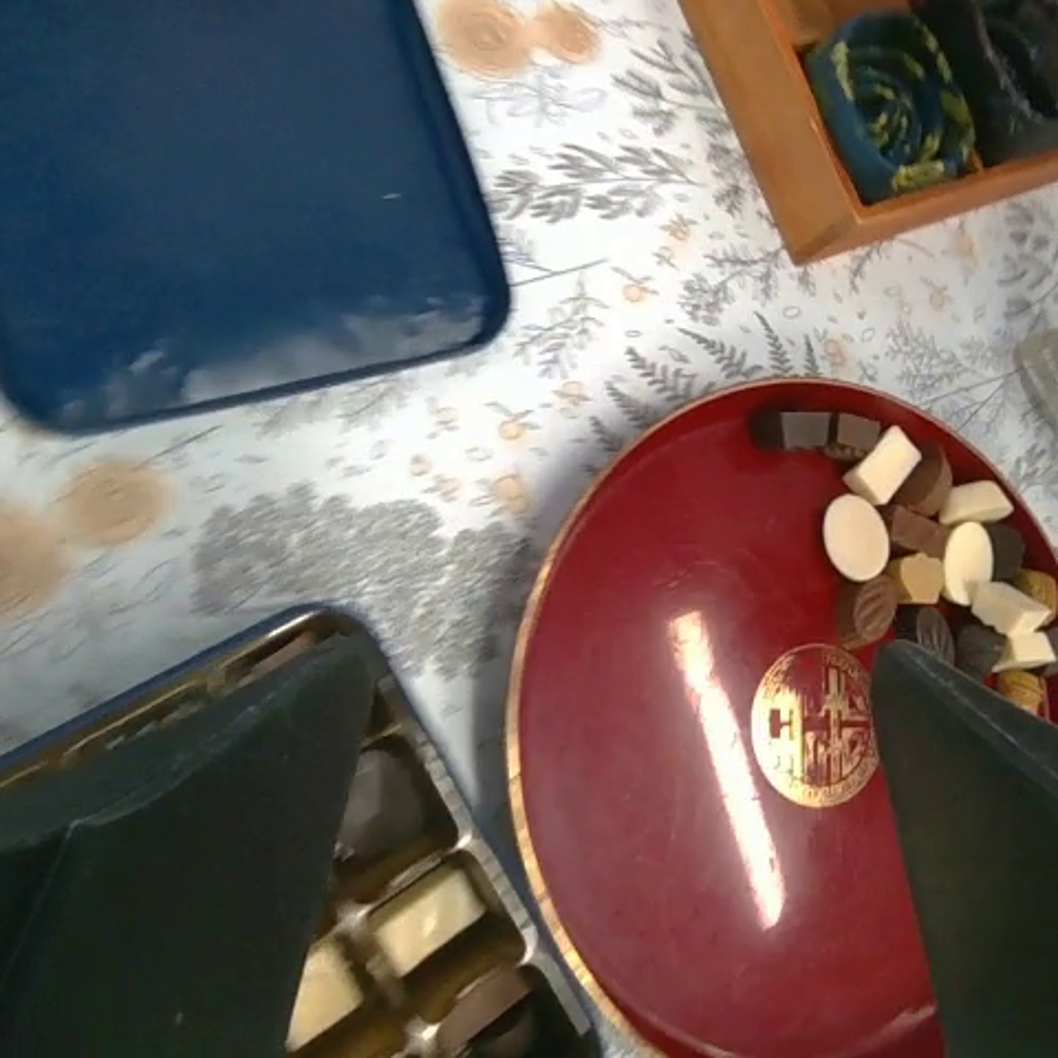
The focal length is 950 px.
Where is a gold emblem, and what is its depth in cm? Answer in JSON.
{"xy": [814, 739], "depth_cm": 41.6}
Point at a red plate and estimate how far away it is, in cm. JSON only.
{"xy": [704, 836], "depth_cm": 38.8}
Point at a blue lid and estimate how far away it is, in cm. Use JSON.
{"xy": [192, 155], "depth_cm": 34.7}
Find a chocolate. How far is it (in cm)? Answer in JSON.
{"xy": [867, 600], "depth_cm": 42.2}
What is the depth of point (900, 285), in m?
0.49
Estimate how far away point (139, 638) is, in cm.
31.6
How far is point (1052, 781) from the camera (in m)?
0.09
